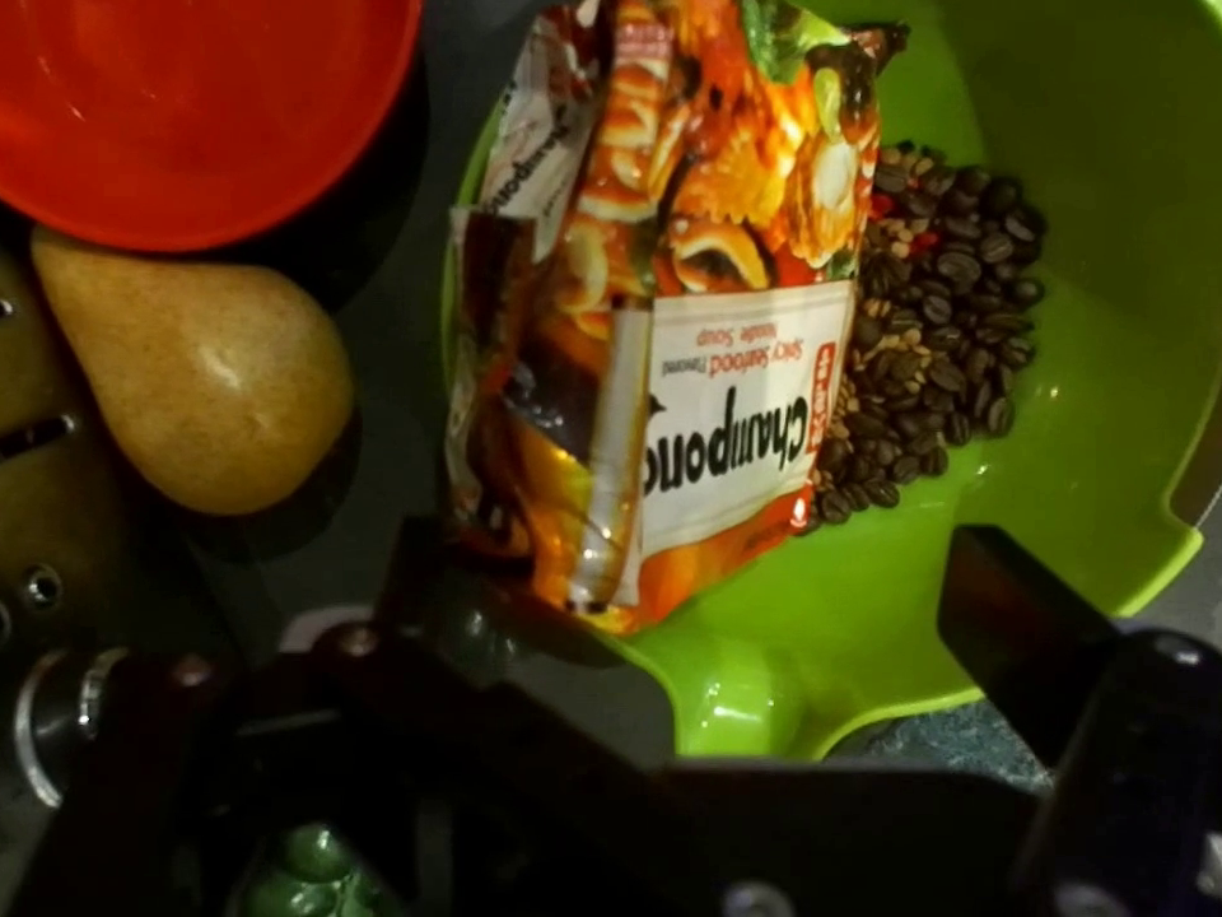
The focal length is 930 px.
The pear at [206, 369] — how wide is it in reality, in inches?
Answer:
2.9
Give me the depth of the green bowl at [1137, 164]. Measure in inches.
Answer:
9.1
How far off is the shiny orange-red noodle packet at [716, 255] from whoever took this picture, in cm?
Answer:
18.4
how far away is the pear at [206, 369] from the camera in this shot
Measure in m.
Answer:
0.244
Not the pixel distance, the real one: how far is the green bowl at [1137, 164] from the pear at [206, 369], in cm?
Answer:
24.1
